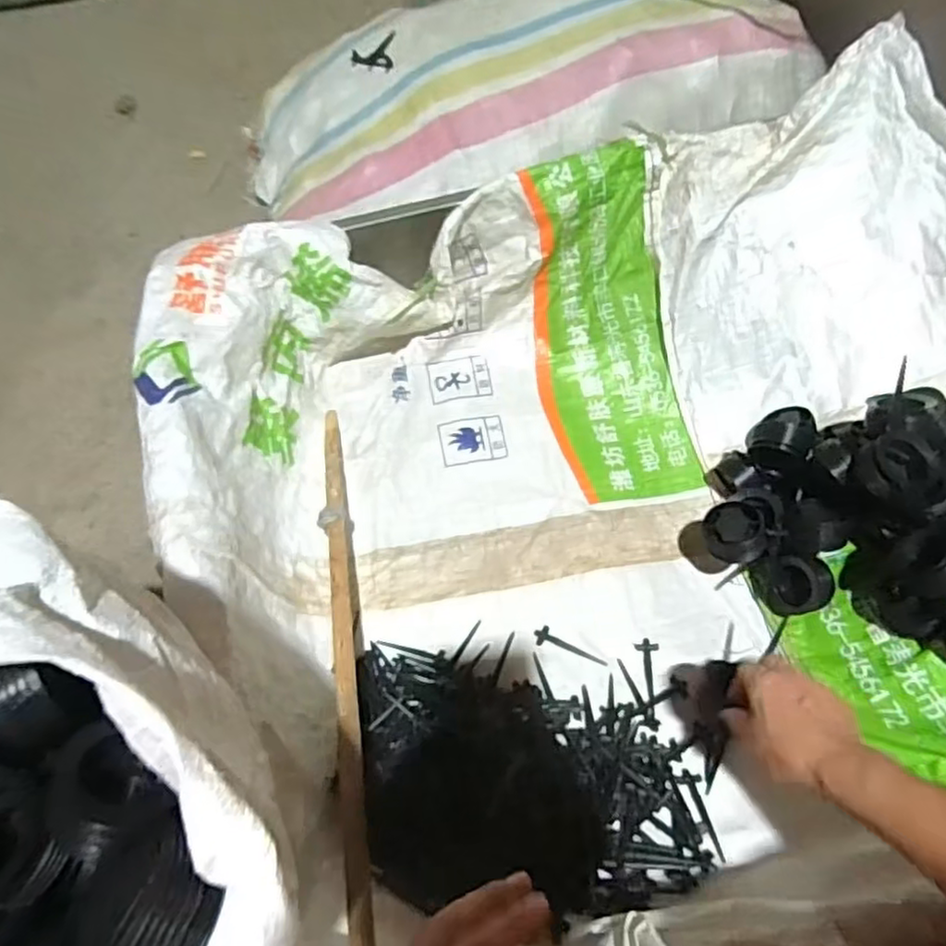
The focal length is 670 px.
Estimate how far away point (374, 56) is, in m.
0.993
